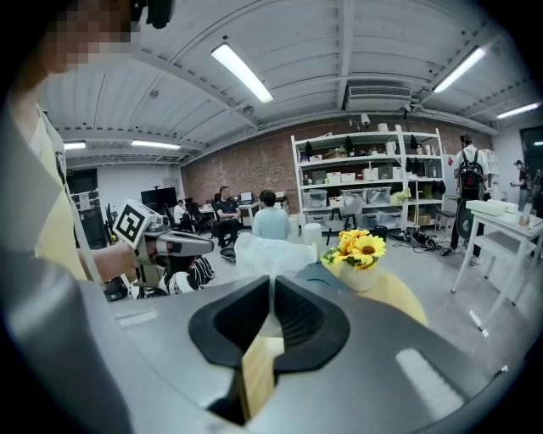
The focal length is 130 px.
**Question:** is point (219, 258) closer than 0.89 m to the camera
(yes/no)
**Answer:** No.

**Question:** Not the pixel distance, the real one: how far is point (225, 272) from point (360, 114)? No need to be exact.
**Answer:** 3.9 m.

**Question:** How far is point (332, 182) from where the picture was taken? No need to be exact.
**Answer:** 2.2 m.

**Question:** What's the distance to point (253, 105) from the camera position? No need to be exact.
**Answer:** 2.2 m.

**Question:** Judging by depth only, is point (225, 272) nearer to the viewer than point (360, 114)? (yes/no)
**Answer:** Yes.

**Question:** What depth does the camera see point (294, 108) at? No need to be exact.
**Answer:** 2.5 m.

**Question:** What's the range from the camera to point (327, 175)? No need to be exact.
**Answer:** 2.2 m.

